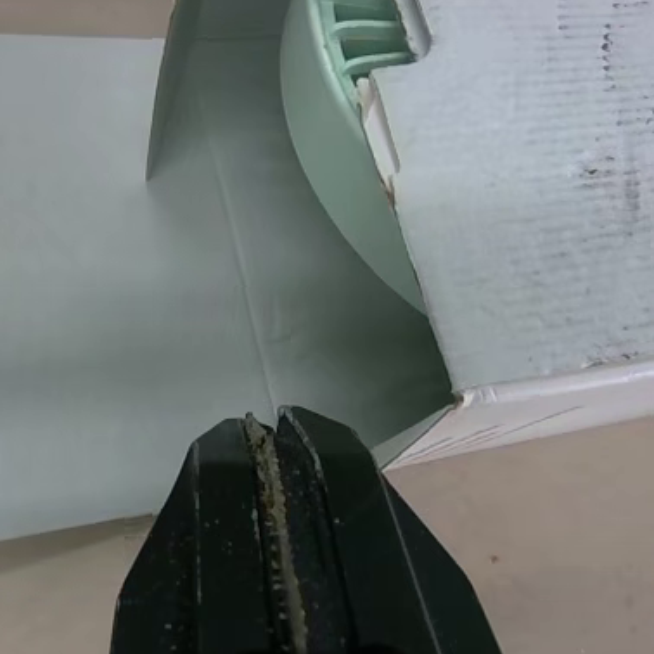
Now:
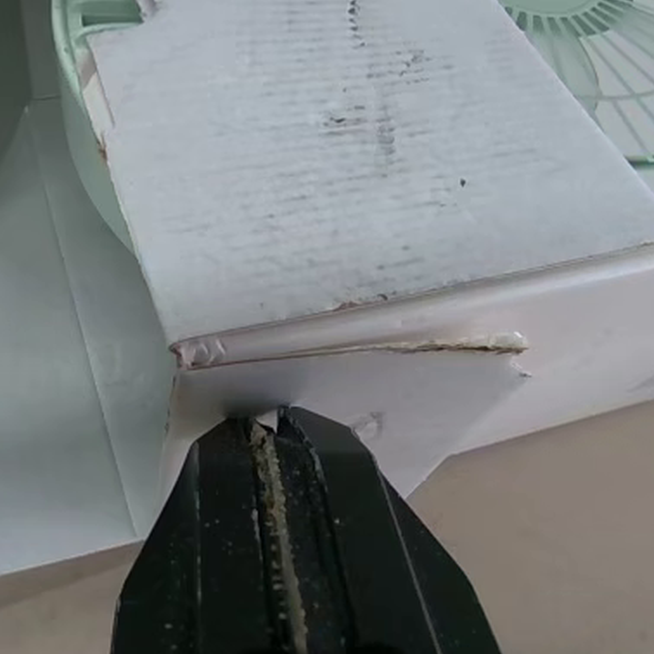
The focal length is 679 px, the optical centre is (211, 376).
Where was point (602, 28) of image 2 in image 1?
out of view
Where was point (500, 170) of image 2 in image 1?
out of view
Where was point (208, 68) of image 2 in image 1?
[478, 105]
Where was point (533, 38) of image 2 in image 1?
out of view
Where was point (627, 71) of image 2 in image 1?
out of view
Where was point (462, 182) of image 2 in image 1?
out of view
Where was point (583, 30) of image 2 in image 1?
out of view
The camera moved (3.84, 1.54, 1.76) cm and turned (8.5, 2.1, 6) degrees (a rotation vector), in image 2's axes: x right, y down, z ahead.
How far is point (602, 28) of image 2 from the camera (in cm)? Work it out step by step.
Same point in image 1: out of view, so can't triangulate
Depth ≈ 12.6 cm
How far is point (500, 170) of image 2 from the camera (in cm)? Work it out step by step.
Same point in image 1: out of view, so can't triangulate
Depth ≈ 10.4 cm
